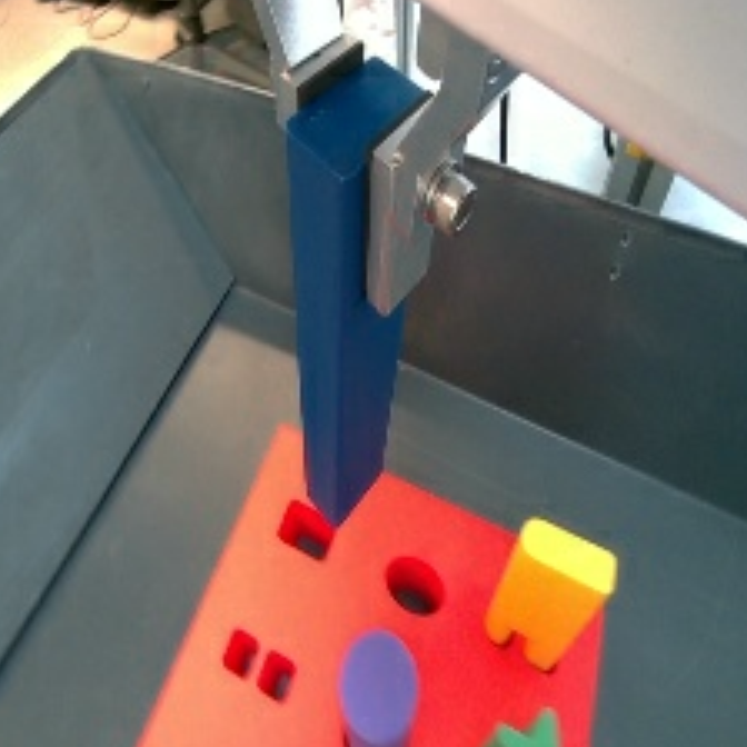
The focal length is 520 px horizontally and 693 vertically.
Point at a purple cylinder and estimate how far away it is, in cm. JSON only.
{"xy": [378, 688], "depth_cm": 21.0}
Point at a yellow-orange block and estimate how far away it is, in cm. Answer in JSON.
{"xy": [555, 581], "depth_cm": 23.3}
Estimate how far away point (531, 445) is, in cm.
42.0
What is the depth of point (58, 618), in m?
0.380
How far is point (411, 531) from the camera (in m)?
0.343
